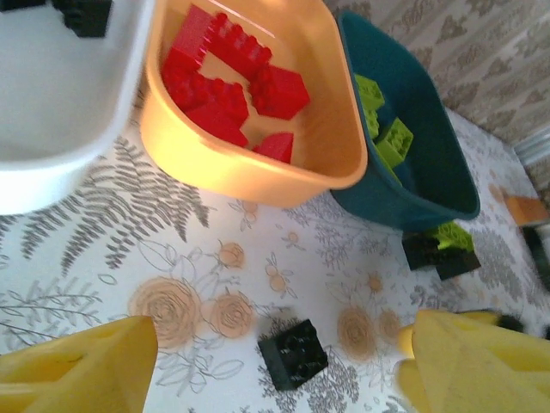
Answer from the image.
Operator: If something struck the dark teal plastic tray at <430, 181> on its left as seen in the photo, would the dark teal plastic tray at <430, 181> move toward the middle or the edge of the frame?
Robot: the edge
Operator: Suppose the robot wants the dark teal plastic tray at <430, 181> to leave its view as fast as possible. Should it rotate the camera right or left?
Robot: left
